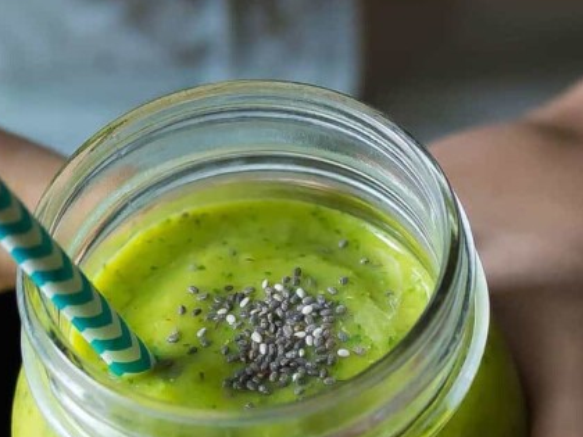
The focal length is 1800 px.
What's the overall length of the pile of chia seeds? 3 cm.
